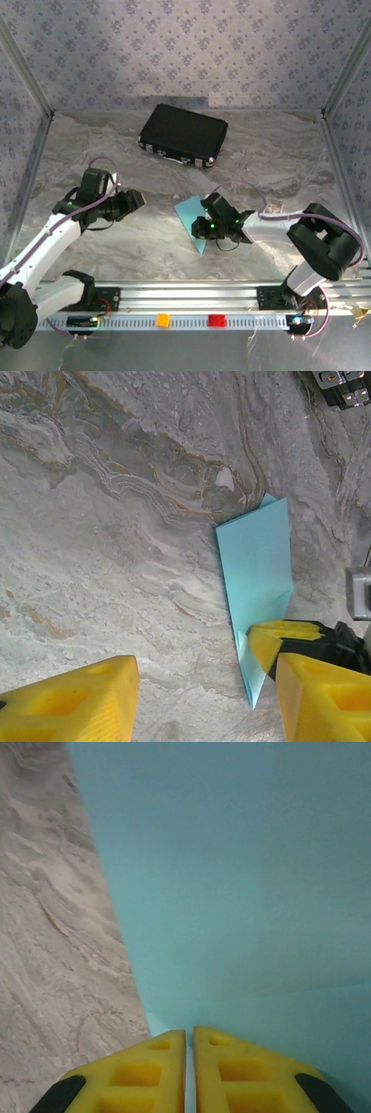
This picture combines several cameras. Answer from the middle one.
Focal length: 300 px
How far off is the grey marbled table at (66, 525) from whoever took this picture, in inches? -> 7.1
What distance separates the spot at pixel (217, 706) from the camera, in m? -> 0.280
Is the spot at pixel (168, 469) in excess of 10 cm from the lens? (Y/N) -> Y
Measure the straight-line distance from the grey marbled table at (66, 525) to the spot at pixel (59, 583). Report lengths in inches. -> 1.4
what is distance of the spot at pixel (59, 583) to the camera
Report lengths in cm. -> 18.3
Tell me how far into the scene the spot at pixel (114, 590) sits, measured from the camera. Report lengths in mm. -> 205
